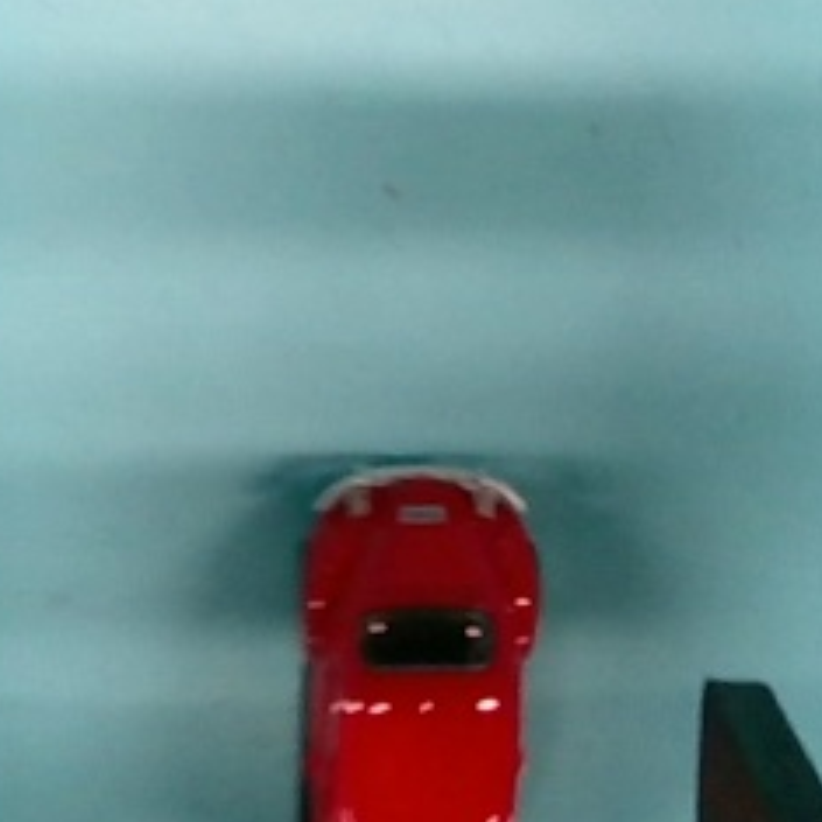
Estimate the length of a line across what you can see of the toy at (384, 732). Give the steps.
Physical span ~ 3.7 cm
Endpoints: (307, 731), (524, 734)
Span in pixels = sqrt((524 - 307)**2 + (734 - 731)**2) = 217 px
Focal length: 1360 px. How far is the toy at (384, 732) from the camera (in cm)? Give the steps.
Distance = focal length * physical span / span in pixels = 1360 * 3.7 / 217 = 23.2 cm
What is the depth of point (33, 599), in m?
0.272
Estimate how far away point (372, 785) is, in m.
0.225
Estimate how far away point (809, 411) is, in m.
0.274
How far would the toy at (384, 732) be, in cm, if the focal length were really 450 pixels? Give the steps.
Distance = focal length * physical span / span in pixels = 450 * 3.7 / 217 = 7.7 cm
